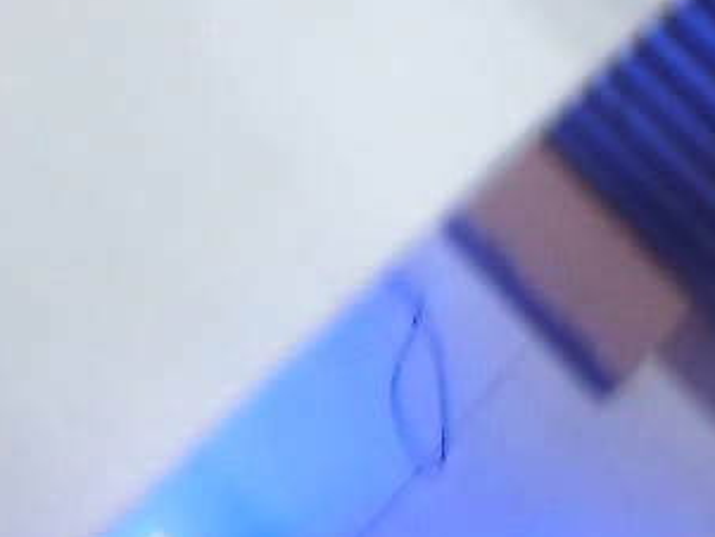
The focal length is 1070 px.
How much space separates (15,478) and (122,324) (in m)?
0.036

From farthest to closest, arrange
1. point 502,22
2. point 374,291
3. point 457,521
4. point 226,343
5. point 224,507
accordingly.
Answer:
1. point 457,521
2. point 224,507
3. point 502,22
4. point 374,291
5. point 226,343

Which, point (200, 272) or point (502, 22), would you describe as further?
point (502, 22)

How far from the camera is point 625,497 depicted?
1.282m

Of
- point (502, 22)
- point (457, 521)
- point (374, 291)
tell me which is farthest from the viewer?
point (457, 521)

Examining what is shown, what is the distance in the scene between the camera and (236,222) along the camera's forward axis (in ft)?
0.791

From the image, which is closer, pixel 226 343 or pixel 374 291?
pixel 226 343

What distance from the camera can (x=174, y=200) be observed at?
0.237 metres

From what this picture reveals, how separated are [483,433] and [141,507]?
1.055 metres

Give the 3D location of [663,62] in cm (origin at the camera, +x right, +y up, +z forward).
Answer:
(33.7, 22.5, 116.4)

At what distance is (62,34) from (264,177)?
56mm

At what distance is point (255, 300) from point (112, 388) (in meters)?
0.037

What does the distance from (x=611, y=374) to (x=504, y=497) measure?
0.658ft

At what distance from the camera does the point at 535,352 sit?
130.8 centimetres

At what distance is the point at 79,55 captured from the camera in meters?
0.243

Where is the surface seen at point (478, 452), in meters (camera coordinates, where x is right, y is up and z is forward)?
(0.135, -0.203, 1.224)

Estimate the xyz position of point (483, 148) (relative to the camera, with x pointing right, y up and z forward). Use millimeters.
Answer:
(33, 31, 281)

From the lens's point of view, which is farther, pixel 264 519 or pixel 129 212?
pixel 264 519

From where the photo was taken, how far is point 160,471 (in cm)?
21.1

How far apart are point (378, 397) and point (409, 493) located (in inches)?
4.12

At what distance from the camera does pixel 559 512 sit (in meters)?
1.238

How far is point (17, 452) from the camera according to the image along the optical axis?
20.2 centimetres

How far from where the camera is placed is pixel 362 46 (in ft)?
0.917
